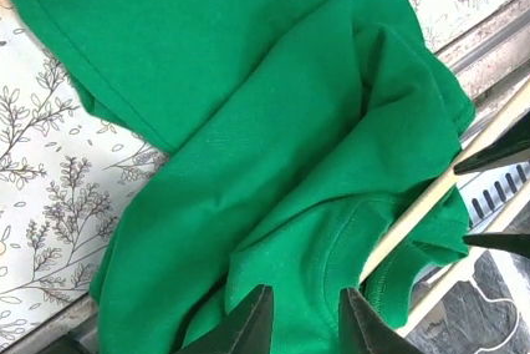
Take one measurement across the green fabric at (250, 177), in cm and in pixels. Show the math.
Actual size ~ 23.1 cm
Edges: (121, 219), (472, 108)
Size in pixels = sqrt((472 - 121)**2 + (219 - 108)**2) = 368 px
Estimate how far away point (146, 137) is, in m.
0.26
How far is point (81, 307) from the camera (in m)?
0.29
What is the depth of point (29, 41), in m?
0.25
